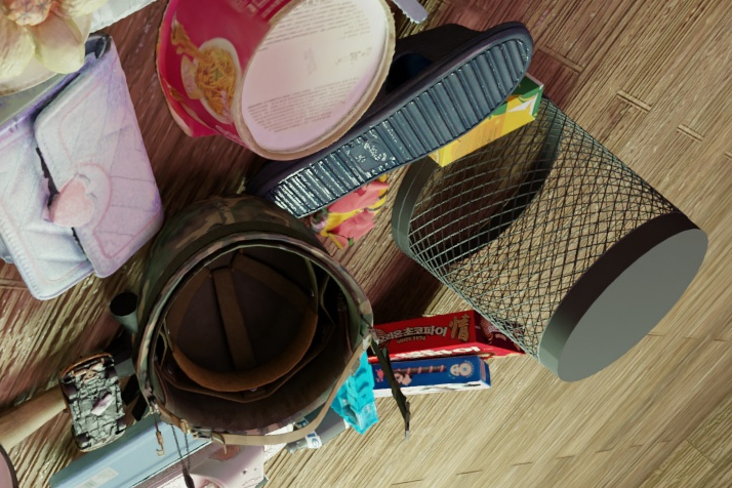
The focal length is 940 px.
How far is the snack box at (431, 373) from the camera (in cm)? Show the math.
Endpoints: (373, 379), (489, 371)
Actual size ≈ 13.9 cm
Apparent size = √((489 − 373)² + (379 − 371)²) = 116 px
Distance = focal length × actual size / apparent size = 940 × 13.9 / 116 = 112.6 cm
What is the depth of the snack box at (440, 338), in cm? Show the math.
Endpoints: (375, 326), (523, 352)
Actual size ≈ 17.4 cm
Apparent size = √((523 − 375)² + (352 − 326)²) = 150 px
Distance = focal length × actual size / apparent size = 940 × 17.4 / 150 = 109.0 cm
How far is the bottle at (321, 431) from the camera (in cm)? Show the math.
Endpoints: (286, 449), (340, 415)
Actual size ≈ 7.8 cm
Apparent size = √((340 − 286)² + (449 − 415)²) = 64 px
Distance = focal length × actual size / apparent size = 940 × 7.8 / 64 = 114.6 cm
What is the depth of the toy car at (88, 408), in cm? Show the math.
Endpoints: (83, 359), (106, 444)
Actual size ≈ 7.4 cm
Apparent size = √((106 − 83)² + (444 − 359)²) = 88 px
Distance = focal length × actual size / apparent size = 940 × 7.4 / 88 = 79.0 cm
